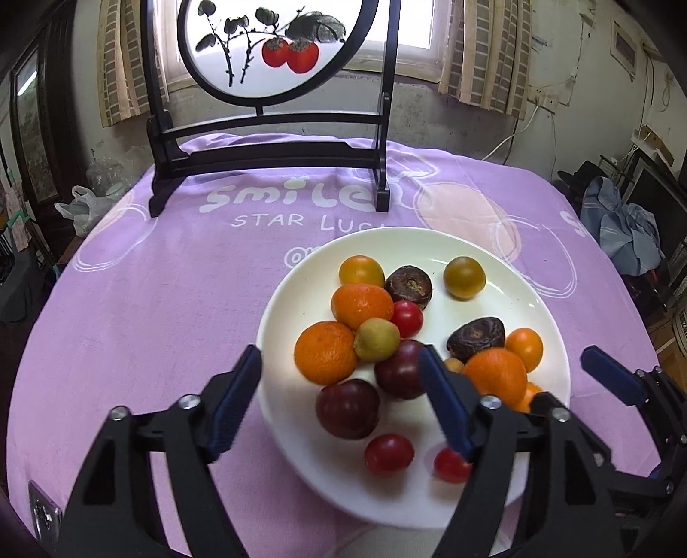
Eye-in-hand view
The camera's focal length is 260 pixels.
Prompt: Ignore everything else; how wide is the greenish-yellow fruit at (x=377, y=340)? Report lengths in cm.
Response: approximately 2.7 cm

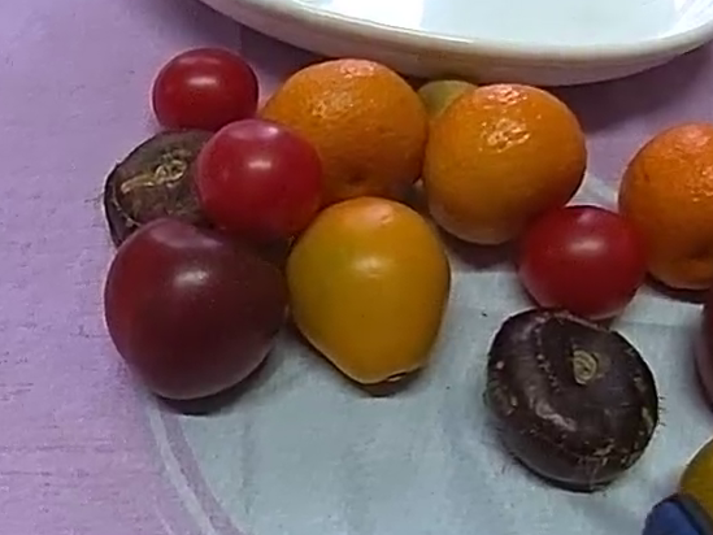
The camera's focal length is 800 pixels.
Prompt: Ignore everything else; how wide is the yellow tomato at (x=368, y=288)? Report lengths in cm.
Response: approximately 3.8 cm

